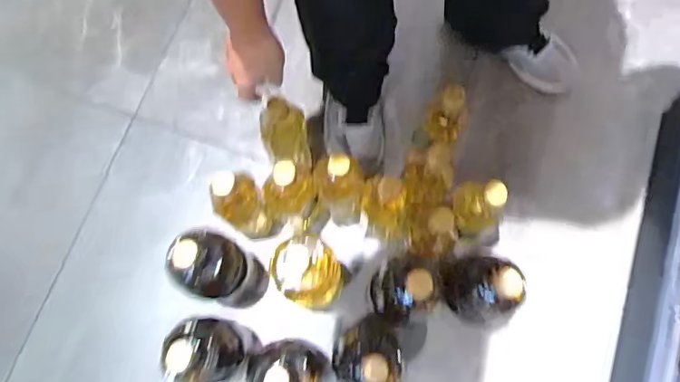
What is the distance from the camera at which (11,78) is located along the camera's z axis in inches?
43.67

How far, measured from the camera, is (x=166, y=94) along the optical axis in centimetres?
106.2

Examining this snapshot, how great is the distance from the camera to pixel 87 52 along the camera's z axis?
1.078m

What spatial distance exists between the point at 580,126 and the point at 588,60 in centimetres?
14.0

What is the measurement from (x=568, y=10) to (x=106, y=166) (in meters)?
0.982

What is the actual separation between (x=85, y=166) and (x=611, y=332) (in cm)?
104.0

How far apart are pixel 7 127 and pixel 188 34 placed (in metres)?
0.428

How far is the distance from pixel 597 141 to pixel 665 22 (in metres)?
0.328

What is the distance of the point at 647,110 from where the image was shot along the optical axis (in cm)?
106.0

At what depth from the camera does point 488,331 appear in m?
0.958

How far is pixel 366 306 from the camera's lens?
95.5 cm

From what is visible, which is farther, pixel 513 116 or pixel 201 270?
pixel 513 116

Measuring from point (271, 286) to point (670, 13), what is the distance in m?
1.021

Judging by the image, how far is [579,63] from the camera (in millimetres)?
1062

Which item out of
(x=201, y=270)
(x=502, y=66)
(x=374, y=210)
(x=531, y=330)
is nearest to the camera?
(x=201, y=270)

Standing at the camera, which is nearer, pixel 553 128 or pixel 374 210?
pixel 374 210

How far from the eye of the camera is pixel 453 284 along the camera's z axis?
77.2 cm

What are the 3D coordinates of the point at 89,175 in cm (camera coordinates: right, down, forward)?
(-48.9, -3.1, 102.5)

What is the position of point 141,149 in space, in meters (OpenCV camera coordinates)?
(-0.388, -0.081, 1.029)

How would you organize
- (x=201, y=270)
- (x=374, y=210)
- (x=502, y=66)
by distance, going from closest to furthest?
1. (x=201, y=270)
2. (x=374, y=210)
3. (x=502, y=66)

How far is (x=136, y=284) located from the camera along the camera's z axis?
99.2 cm

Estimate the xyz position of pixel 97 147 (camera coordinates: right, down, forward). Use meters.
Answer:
(-0.475, -0.086, 1.028)

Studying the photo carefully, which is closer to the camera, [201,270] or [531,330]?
[201,270]
